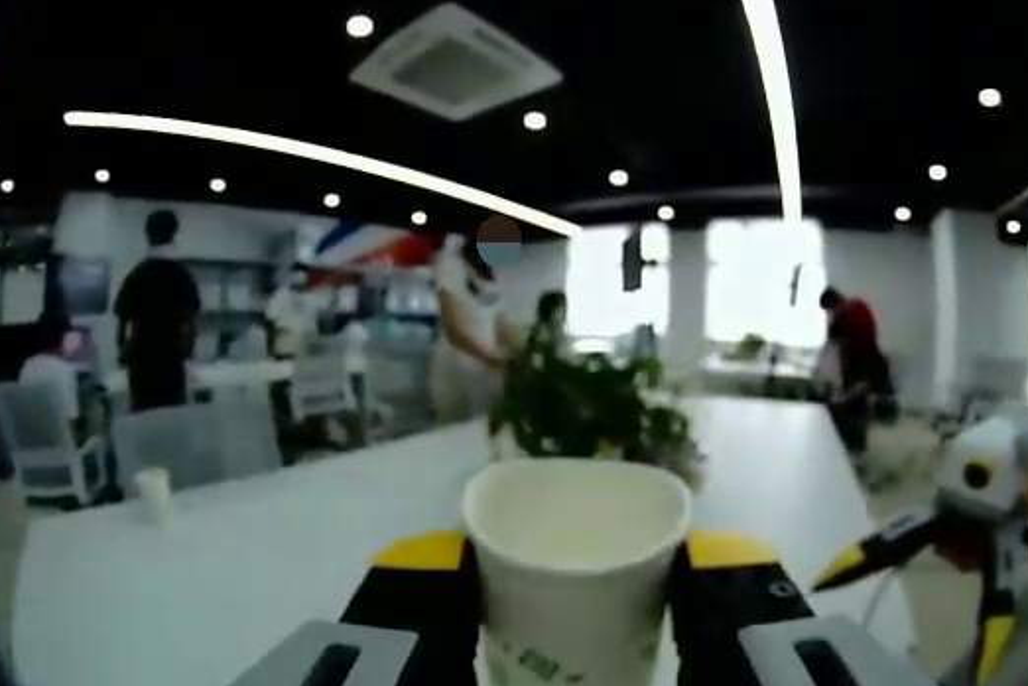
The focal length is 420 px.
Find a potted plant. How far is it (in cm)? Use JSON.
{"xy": [570, 405], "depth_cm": 82.9}
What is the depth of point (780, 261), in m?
5.179
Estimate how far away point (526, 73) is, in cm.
208.8
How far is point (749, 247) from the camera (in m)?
5.403
